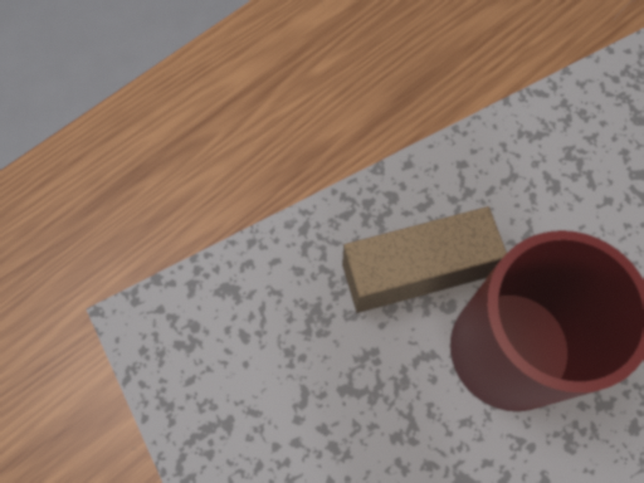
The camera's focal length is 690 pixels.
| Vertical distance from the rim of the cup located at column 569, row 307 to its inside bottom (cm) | 10 |
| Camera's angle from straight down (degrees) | 19 |
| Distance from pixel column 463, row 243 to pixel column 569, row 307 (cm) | 7 |
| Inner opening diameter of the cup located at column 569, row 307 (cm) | 7 |
